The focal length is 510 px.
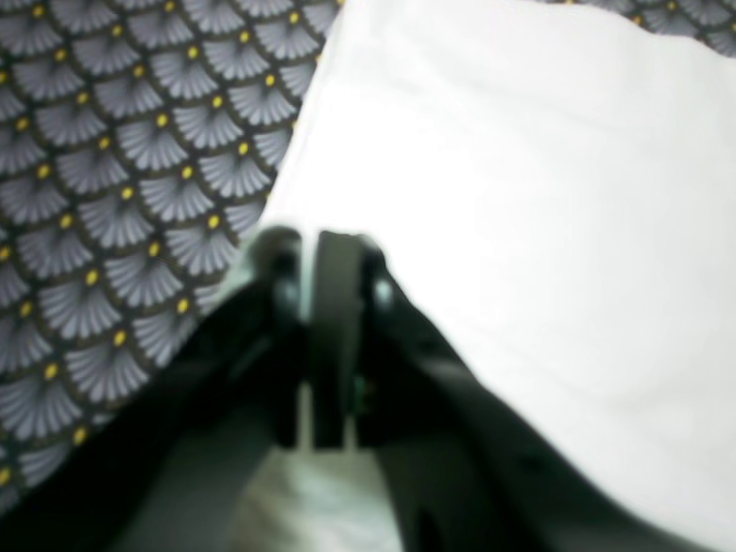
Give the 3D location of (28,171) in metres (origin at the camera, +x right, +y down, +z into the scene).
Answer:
(-0.146, -0.045, 0.209)

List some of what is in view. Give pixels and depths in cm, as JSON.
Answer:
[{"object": "white cloth", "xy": [554, 190], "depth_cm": 25.4}]

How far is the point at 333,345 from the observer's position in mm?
102

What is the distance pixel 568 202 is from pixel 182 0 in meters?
0.211

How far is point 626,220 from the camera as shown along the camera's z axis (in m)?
0.257

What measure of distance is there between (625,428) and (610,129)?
0.478 ft

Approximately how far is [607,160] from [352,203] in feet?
0.425

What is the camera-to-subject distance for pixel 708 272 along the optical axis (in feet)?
0.840

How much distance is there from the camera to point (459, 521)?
6.7cm

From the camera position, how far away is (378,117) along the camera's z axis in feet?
0.818

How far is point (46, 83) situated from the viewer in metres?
0.224

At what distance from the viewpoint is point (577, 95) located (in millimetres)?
275

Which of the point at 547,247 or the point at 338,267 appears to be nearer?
the point at 338,267

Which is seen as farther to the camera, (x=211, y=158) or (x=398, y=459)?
(x=211, y=158)

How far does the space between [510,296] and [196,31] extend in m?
0.194

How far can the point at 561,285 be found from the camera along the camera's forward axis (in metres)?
0.240

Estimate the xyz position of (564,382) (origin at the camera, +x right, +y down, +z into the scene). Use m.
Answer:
(0.083, 0.046, 0.226)

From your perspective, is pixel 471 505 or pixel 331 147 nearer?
pixel 471 505
